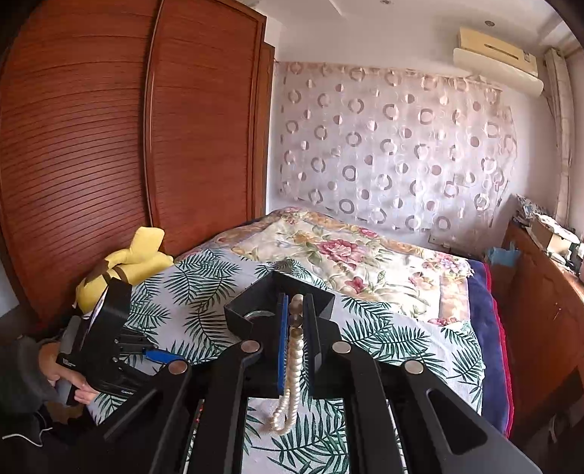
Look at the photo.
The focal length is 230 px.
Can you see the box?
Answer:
Yes
